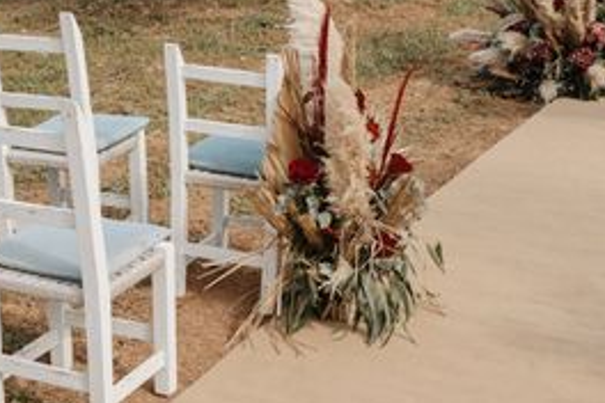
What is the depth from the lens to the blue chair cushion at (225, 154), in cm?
582.4
